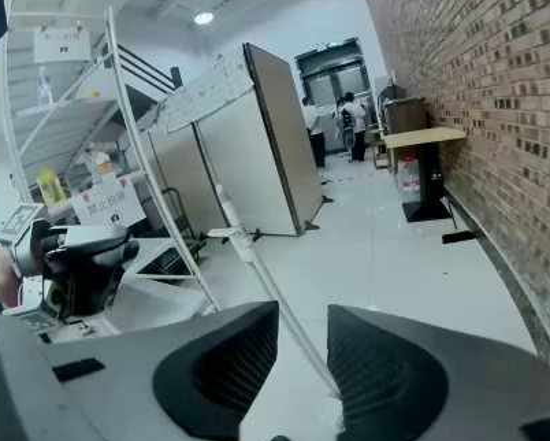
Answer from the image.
depth separation pixel (320, 259) to pixel (237, 151) ... 0.3 m
real distance pixel (348, 119) to pixel (148, 77) ... 4.4 m
pixel (148, 77) behind pixel (339, 228) (depth) ... 1.6 m
